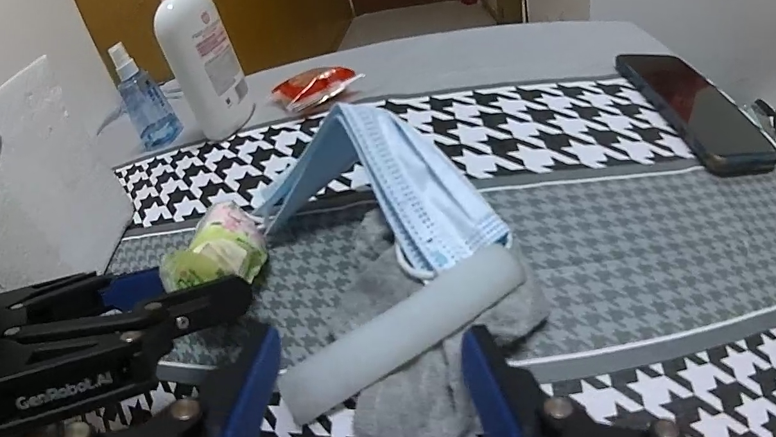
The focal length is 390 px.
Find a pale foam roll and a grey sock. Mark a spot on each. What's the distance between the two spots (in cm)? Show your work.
Pale foam roll: pixel (401, 339), depth ≈ 14.5 cm
Grey sock: pixel (420, 410), depth ≈ 12.5 cm
Difference in the image plane ≈ 2.1 cm
Depth difference = 14.5 − 12.5 = 2.0 cm
Distance = √(difference in the image plane² + depth difference²) = √(2.1² + 2.0²) = 2.9 cm
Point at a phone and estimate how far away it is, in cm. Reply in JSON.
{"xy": [696, 121], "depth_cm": 19.6}
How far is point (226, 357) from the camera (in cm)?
17.6
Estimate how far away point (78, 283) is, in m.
0.158
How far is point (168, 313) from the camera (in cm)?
13.3
